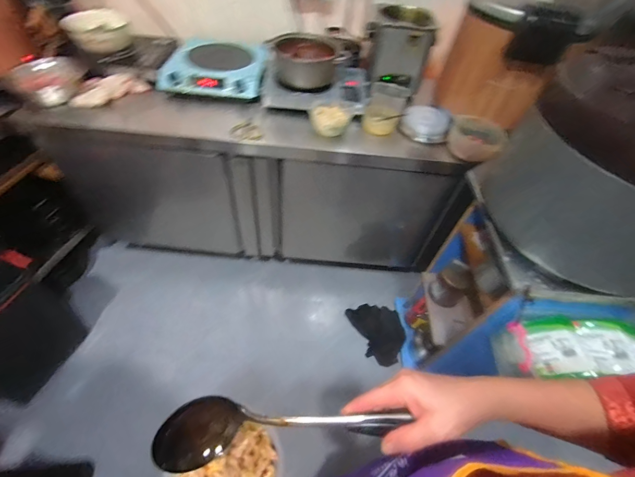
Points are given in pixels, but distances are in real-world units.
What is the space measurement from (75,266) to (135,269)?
0.775 ft

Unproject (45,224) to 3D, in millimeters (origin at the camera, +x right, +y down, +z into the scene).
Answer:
(-1109, -56, 1241)

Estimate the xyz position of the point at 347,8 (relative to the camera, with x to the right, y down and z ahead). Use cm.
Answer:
(14.1, -108.4, 143.3)

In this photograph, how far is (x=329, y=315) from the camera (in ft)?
4.962

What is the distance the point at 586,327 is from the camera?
29.26 inches

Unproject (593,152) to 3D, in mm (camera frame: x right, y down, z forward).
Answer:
(499, -156, 550)

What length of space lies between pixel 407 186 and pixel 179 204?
111.1cm

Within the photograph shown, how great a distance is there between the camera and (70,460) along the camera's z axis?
1105 millimetres

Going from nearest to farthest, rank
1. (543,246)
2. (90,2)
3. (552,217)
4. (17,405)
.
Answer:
1. (552,217)
2. (543,246)
3. (17,405)
4. (90,2)

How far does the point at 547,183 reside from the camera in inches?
29.79

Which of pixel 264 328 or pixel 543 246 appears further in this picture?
pixel 264 328

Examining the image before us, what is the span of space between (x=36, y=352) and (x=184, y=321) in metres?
0.532

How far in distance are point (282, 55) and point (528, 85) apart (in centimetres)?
82.3

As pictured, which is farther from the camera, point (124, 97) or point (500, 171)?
point (124, 97)

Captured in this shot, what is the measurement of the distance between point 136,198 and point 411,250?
135.2 centimetres

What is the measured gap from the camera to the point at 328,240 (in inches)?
59.87

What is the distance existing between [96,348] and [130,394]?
25.0 cm

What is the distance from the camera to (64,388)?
47.12 inches

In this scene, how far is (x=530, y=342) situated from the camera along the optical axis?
2.417 ft

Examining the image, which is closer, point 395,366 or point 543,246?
point 543,246

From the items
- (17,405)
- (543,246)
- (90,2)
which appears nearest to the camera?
(543,246)

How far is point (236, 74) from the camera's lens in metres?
1.130

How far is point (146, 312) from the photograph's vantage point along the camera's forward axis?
1459 millimetres
